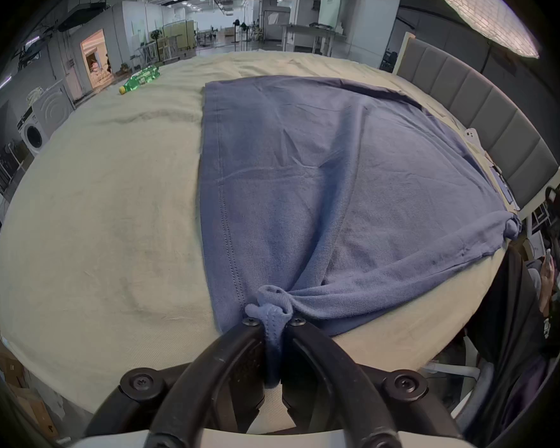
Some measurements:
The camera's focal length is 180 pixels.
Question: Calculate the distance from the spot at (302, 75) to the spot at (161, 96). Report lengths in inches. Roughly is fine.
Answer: 13 in

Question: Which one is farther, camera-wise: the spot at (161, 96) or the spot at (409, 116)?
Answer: the spot at (409, 116)

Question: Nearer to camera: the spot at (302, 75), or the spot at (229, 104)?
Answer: the spot at (229, 104)

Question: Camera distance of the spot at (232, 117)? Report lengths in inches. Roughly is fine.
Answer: 8 in

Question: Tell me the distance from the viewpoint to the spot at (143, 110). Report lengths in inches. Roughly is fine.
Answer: 9 in

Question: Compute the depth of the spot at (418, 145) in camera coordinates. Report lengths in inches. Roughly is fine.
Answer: 9 in

